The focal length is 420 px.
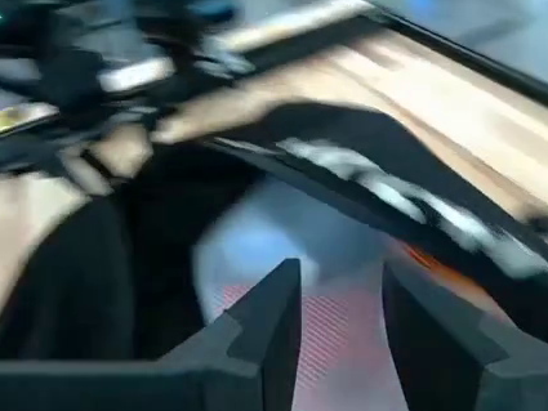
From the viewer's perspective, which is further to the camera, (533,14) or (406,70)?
(533,14)

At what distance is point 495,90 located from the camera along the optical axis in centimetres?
53.7

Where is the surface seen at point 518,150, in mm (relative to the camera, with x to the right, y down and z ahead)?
(278, -63, 455)

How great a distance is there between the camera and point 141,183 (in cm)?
43.4

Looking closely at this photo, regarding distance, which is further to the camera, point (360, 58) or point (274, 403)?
point (360, 58)

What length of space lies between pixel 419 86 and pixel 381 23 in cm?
20.4

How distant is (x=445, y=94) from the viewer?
1.787ft

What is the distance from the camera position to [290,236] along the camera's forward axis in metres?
0.41

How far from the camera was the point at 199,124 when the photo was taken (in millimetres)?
575

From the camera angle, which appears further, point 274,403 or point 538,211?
point 538,211

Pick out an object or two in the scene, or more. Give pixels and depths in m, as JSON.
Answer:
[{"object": "translucent pouch", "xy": [320, 315], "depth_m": 0.349}]

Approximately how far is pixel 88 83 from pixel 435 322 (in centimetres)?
40.0

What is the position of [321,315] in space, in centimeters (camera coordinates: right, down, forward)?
(4.1, 9.2, 34.9)

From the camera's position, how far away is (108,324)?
0.35m

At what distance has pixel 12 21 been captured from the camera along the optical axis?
0.36 meters

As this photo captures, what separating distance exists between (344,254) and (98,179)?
24.7 centimetres

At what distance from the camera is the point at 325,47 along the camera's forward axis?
67.6 centimetres

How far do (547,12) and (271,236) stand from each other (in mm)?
2783
